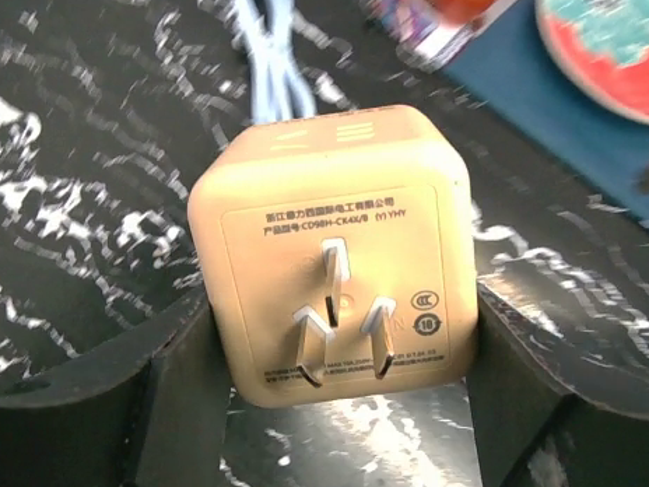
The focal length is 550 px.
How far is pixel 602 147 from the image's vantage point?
469 millimetres

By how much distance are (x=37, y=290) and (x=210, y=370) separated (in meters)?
0.312

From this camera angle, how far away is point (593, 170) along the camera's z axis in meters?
0.460

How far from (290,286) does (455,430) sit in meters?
0.314

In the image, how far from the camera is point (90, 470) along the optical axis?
0.067m

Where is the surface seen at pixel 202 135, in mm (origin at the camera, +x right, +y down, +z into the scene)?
(-95, -85, 431)

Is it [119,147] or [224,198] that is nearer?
[224,198]

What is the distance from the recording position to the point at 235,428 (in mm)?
368

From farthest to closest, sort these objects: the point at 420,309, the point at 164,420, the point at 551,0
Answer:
the point at 551,0
the point at 420,309
the point at 164,420

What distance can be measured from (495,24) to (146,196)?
352 mm

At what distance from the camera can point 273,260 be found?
11.2 centimetres

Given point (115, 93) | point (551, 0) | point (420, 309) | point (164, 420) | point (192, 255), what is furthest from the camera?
point (551, 0)

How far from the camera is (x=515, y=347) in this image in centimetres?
10.2

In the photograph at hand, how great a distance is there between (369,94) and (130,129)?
0.640 feet

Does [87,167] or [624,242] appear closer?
[87,167]

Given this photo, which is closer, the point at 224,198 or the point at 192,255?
the point at 224,198

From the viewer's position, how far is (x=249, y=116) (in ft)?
1.447

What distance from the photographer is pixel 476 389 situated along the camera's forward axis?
13.5 cm

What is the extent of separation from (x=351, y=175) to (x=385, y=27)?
0.426 metres

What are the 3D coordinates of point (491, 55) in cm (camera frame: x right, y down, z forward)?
(15.4, -17.4, 48.7)

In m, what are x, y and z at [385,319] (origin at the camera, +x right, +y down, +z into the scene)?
(0.013, 0.016, 0.112)

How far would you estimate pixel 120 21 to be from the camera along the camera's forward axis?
17.89 inches
